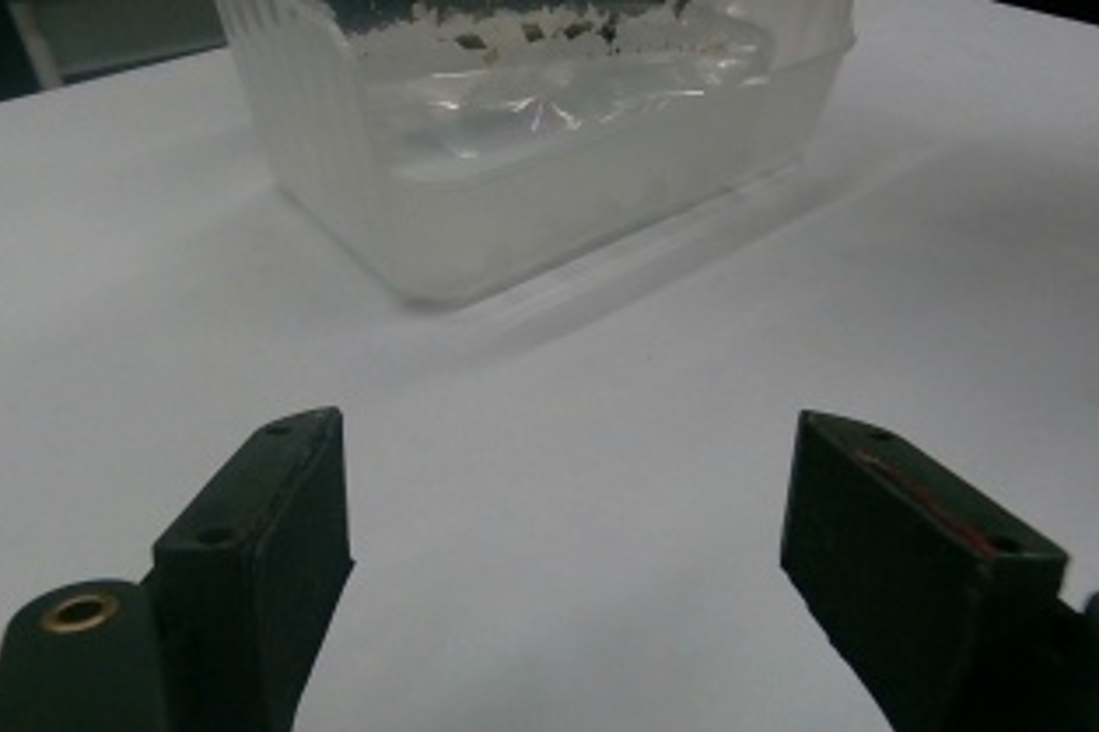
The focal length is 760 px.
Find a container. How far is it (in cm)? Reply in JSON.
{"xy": [582, 148], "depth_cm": 24.7}
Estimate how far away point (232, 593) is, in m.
0.07
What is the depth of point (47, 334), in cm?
25.3
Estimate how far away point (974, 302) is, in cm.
27.2
